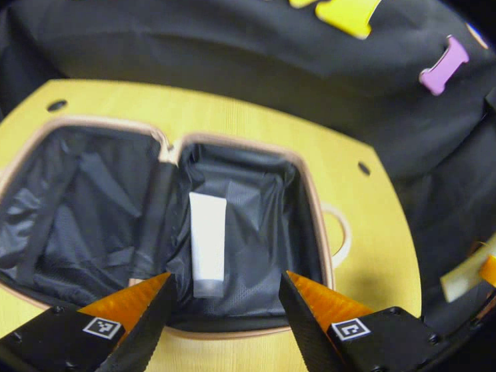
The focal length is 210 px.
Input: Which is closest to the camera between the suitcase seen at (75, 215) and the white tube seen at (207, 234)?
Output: The suitcase
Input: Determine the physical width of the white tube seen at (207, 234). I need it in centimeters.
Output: Approx. 4.4 cm
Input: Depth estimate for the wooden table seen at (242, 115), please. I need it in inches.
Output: Approx. 18.8 in
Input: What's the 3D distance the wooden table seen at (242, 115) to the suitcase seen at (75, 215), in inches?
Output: Approx. 16.6 in
